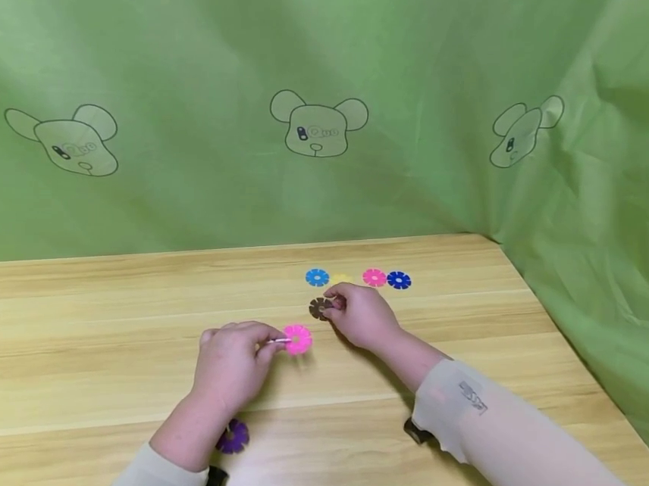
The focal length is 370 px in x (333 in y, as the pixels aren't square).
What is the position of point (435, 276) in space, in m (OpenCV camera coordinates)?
(0.197, 0.066, 0.685)

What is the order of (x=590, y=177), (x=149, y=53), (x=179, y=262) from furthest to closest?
(x=179, y=262), (x=590, y=177), (x=149, y=53)

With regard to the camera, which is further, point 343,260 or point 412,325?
point 343,260

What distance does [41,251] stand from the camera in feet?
1.91

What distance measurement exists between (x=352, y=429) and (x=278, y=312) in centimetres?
20.6

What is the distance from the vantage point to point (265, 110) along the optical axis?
45.6 cm

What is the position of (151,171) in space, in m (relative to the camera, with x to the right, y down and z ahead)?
(-0.247, -0.115, 0.501)

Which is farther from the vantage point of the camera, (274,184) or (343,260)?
(343,260)

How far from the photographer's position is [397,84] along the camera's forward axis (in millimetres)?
452

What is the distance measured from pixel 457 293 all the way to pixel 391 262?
0.404 feet

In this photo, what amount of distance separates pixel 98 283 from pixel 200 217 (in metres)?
0.21

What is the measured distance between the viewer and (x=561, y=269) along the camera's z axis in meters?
0.62

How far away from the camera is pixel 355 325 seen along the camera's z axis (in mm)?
506

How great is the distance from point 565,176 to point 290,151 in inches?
15.66

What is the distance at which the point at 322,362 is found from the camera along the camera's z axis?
54.5 centimetres

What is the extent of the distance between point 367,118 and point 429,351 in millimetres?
333

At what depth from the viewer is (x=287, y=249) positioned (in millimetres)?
679

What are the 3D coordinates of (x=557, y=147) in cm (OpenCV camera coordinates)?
(33.2, -15.3, 56.7)

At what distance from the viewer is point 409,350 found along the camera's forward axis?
1.539ft

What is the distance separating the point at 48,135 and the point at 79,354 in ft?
1.12

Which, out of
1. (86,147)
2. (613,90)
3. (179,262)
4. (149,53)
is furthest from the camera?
(179,262)

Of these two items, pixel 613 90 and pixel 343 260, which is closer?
pixel 613 90

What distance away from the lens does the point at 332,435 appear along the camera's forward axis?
18.73 inches
